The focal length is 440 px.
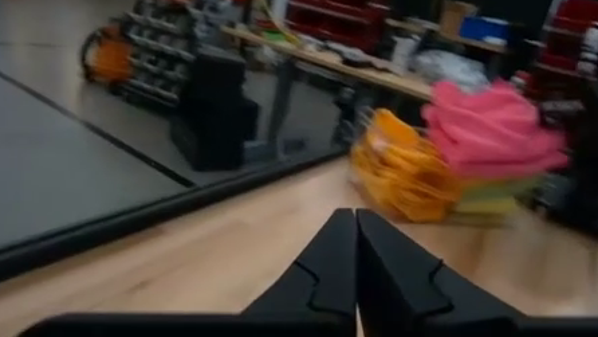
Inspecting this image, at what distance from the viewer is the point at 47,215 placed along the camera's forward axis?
1.99m

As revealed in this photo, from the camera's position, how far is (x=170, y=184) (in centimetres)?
244.6

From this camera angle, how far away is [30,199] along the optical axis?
6.800ft

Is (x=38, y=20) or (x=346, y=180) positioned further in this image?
(x=38, y=20)

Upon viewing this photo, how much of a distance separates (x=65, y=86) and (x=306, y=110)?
194.3 cm

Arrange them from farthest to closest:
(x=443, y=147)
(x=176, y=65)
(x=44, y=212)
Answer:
(x=176, y=65) > (x=44, y=212) > (x=443, y=147)

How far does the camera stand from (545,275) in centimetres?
48.1

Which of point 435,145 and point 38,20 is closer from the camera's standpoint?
point 435,145

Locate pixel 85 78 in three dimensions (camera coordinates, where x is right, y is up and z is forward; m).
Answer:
(-1.821, 0.768, 3.766)

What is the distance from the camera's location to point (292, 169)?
585 millimetres

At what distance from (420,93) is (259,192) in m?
2.25

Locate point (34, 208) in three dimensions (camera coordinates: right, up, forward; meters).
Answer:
(-1.195, -0.181, 2.016)

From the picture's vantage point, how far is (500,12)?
3940mm

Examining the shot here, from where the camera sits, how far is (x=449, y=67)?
2926 millimetres

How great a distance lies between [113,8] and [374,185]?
4961 mm

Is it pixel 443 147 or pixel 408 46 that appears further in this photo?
pixel 408 46

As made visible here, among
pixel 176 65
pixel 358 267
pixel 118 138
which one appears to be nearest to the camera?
pixel 358 267

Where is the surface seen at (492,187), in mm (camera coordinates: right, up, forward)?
(269, -26, 588)

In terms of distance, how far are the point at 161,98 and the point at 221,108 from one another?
90.1cm

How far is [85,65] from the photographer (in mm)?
3885

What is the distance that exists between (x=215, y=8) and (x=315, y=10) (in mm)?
1117

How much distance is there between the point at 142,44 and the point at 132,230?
348.2 cm

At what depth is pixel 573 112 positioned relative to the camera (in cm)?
54.3
